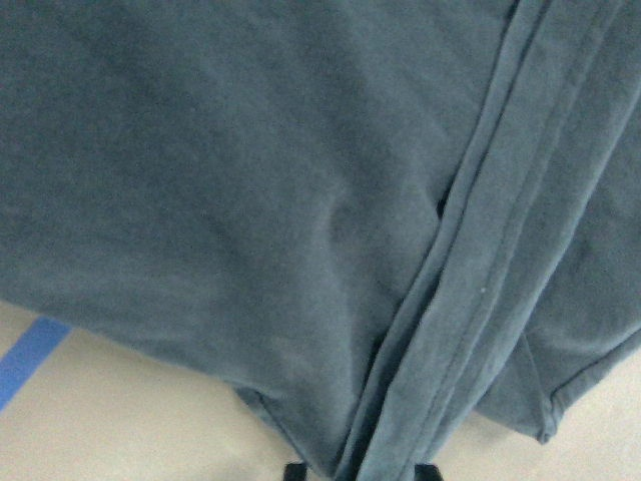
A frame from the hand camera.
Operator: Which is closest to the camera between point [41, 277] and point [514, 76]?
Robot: point [41, 277]
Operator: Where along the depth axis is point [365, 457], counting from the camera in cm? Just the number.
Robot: 15.2
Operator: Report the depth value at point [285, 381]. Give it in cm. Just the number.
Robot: 14.2
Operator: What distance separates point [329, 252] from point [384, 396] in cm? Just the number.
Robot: 5.4
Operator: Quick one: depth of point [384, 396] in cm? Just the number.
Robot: 15.0
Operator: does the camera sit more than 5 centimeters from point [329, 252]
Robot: yes
